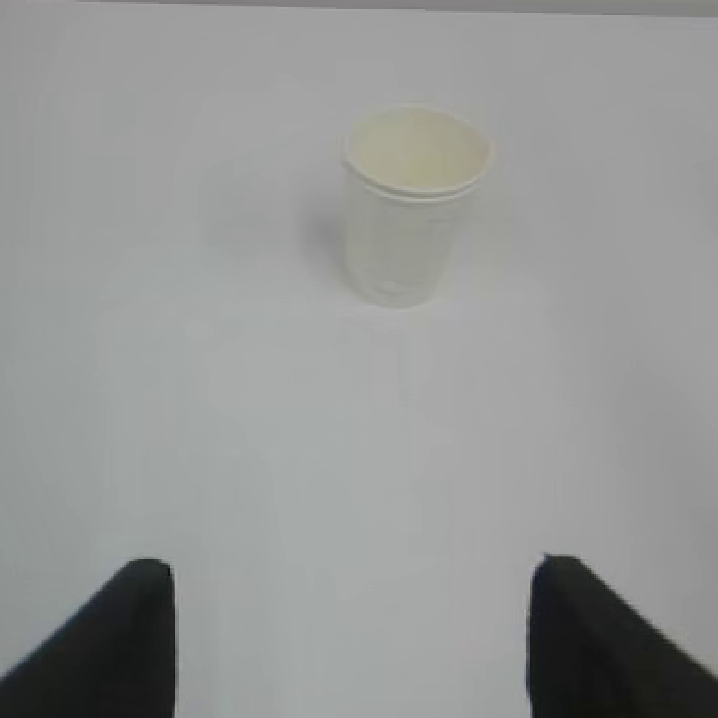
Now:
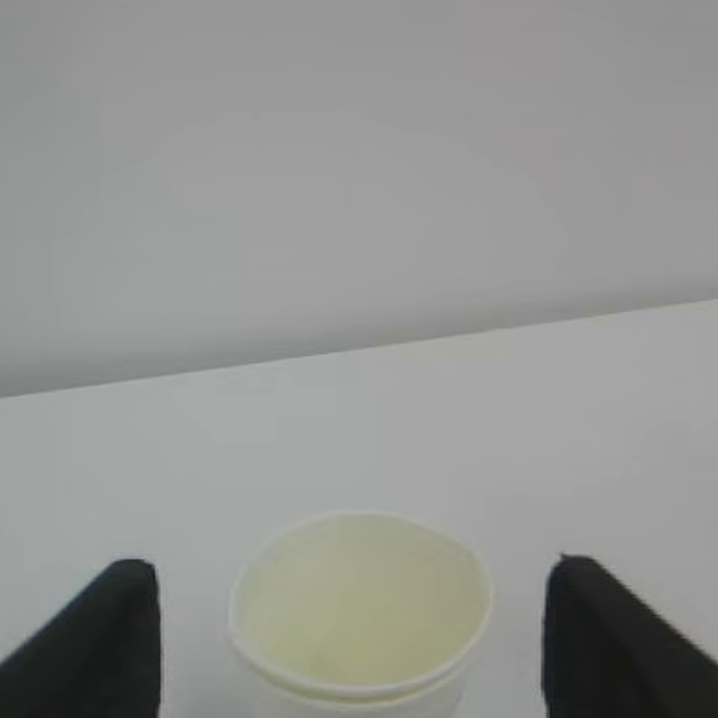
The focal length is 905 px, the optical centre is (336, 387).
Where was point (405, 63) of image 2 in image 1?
out of view
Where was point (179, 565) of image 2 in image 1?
[310, 141]
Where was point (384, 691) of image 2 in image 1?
[418, 192]
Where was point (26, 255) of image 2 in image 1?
out of view
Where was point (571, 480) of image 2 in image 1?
[589, 135]
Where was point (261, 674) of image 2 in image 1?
[357, 175]
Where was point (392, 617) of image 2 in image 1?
[434, 176]
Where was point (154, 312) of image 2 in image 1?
out of view
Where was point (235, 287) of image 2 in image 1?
out of view
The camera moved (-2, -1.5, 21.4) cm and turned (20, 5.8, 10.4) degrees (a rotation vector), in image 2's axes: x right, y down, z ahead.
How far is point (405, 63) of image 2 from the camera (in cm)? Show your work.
Match in image 1: out of view, so can't triangulate
Depth by eye ~ 48.0 cm
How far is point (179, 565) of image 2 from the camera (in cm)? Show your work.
Match in image 1: (310, 141)
Lens distortion: small
Without the rotation = (310, 141) rotated by (-20, -5.8, -10.4) degrees = (205, 478)
Shift in y = 478 - 565 = -87 px
Pixels from centre = 478 - 387 = 91 px
Depth = (focal length * move down - pixels from centre * move ahead) / shift = (905 * (-1.5) - 91 * 21.4) / (-87) = (-1357.5 - 1947.4) / (-87) = -3304.9 / (-87) = 38.0 cm
